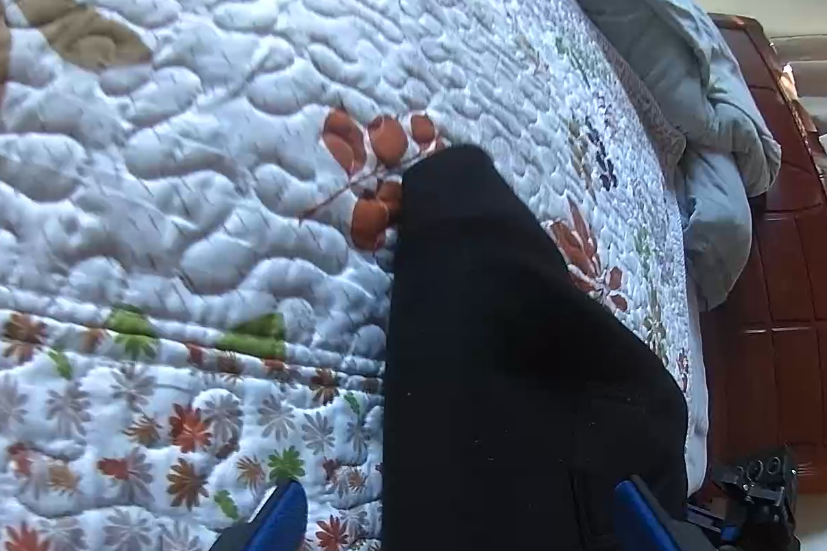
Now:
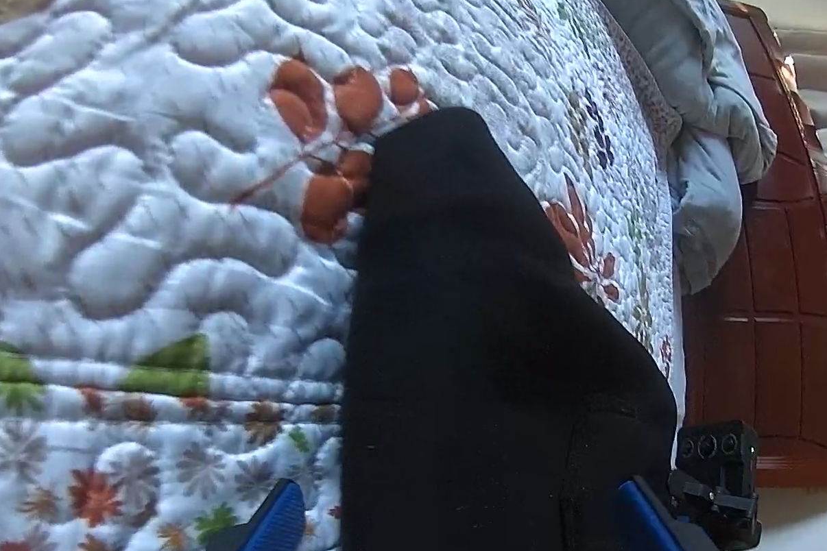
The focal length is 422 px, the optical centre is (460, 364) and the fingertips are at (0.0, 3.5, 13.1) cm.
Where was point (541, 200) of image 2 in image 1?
[544, 220]
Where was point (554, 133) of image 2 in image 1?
[555, 160]
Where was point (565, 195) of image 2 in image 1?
[568, 215]
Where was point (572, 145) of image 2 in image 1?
[574, 170]
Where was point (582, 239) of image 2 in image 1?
[587, 253]
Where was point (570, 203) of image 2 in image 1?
[573, 222]
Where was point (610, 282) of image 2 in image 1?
[618, 293]
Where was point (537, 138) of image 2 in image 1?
[539, 165]
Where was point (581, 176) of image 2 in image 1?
[584, 197]
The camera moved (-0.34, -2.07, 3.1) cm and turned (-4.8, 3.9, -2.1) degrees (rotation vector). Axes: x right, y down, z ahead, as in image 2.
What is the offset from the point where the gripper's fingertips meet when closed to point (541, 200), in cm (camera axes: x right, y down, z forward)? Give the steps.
Same point in image 1: (544, 220)
Lens distortion: too large to triangulate
Estimated depth ≈ 21.9 cm
Right of the camera ≈ 4.5 cm
Down from the camera ≈ -9.2 cm
Offset = (right, down, depth) - fingertips = (4.5, -9.2, 21.9) - (0.0, 3.5, 13.1) = (4.5, -12.7, 8.8) cm
Between the fingers? no
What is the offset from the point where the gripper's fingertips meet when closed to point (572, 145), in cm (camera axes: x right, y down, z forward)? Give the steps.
Same point in image 1: (574, 170)
Lens distortion: large, but it has little effect on this depth
Corrected for the turn = (574, 170) rotated by (4.8, -3.9, 2.1) degrees = (556, 133)
Parallax in x = 556 - 572 = -16 px
Pixels from centre = 556 - 460 = 96 px
Depth = (focal length · move right - pixels from centre · move ahead) / parallax = (422 · (-0.34) - 96 · 3.1) / (-16) = (-143.48 - 297.6) / (-16) = -441.08 / (-16) = 27.6 cm
Right of the camera ≈ 8.4 cm
Down from the camera ≈ -16.4 cm
Offset = (right, down, depth) - fingertips = (8.4, -16.4, 27.6) - (0.0, 3.5, 13.1) = (8.4, -19.9, 14.5) cm
Between the fingers? no
